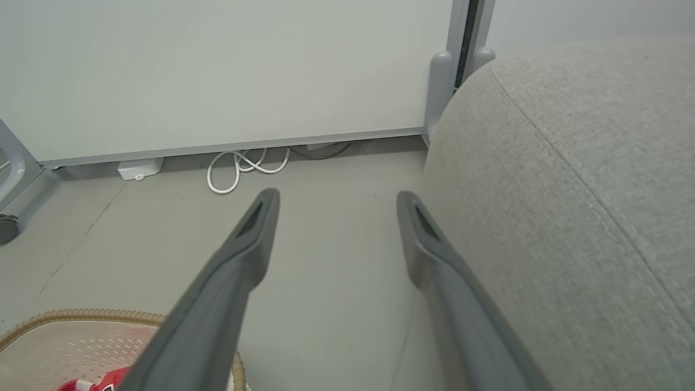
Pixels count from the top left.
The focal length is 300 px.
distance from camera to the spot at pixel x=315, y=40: 52.3cm
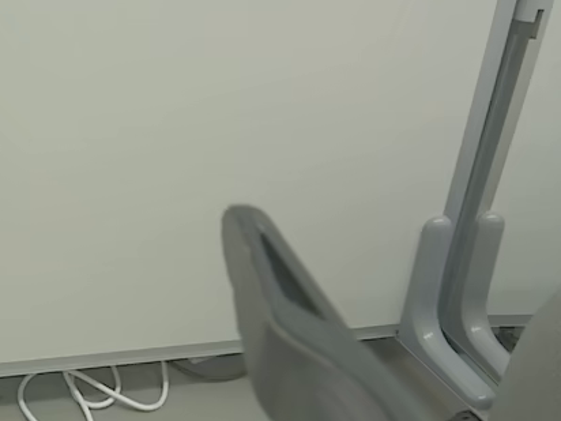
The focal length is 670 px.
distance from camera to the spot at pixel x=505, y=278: 103.5cm
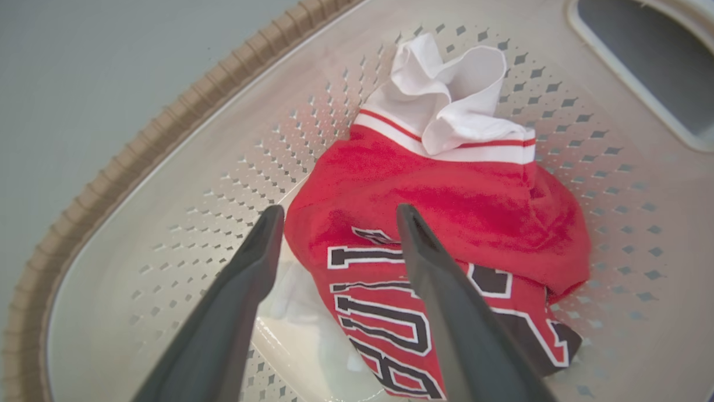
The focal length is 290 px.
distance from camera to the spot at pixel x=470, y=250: 15.9cm
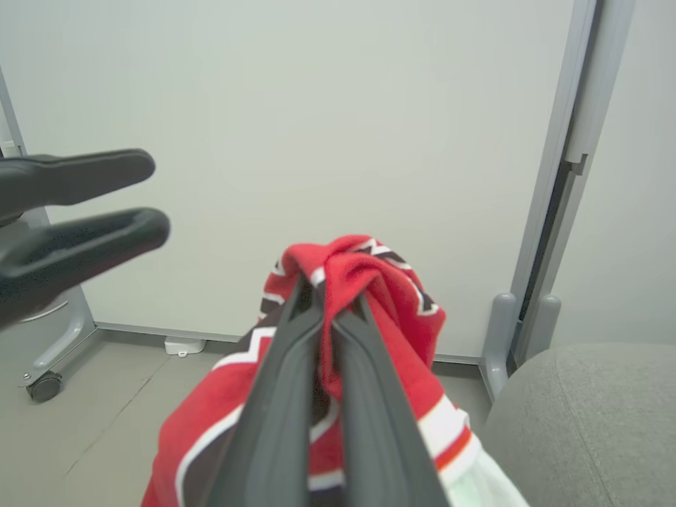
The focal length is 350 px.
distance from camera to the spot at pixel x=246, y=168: 62.2cm
